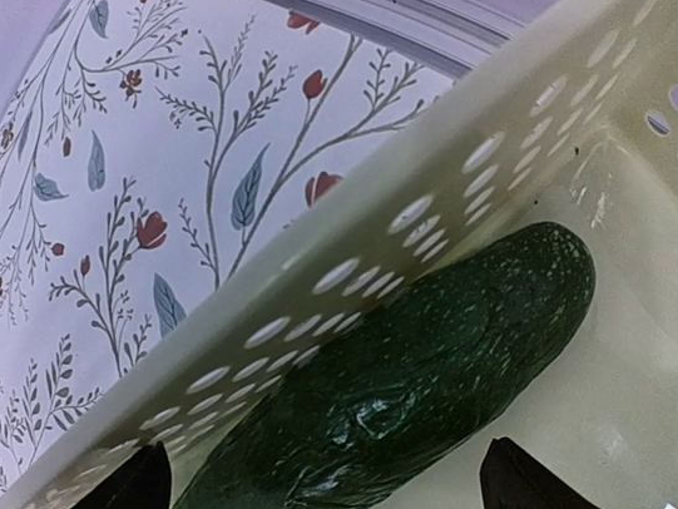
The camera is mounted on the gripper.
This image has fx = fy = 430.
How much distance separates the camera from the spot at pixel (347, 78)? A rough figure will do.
6 in
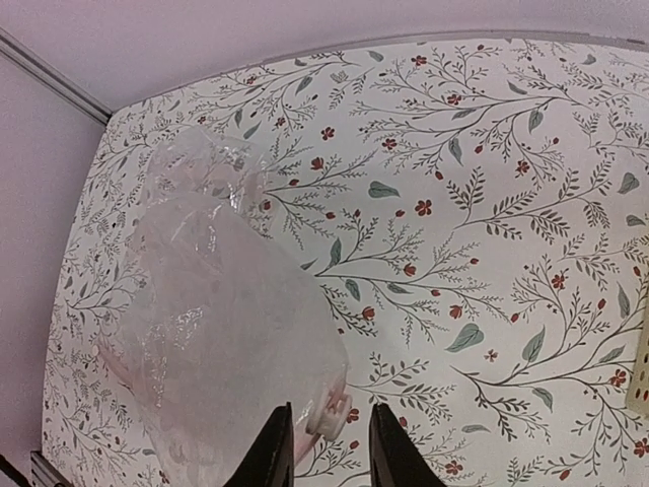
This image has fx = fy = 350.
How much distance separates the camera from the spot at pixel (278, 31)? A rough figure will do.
17 in
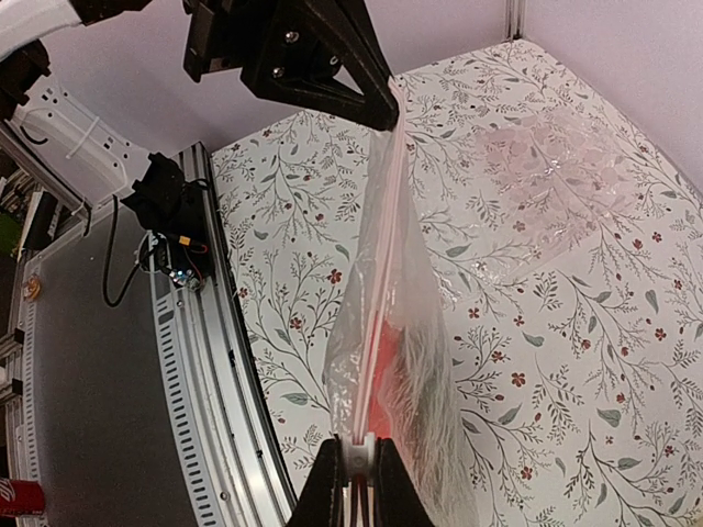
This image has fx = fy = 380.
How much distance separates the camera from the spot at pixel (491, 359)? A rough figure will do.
15 in
